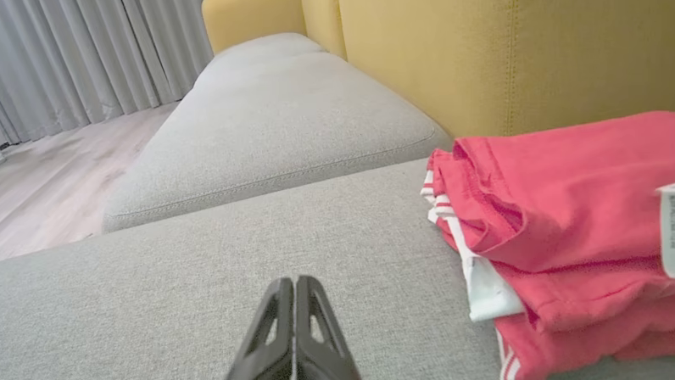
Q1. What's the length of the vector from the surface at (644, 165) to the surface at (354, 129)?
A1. 18.6 inches

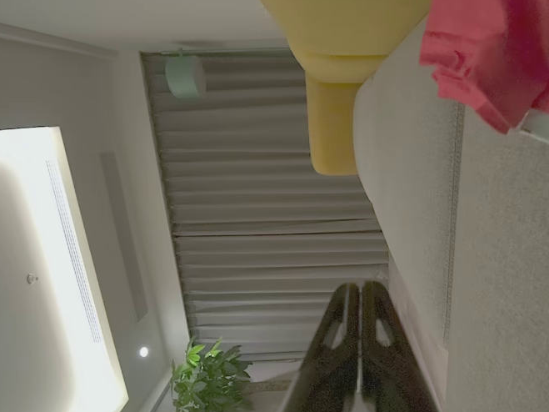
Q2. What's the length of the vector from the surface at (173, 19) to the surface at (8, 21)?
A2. 32.4 inches

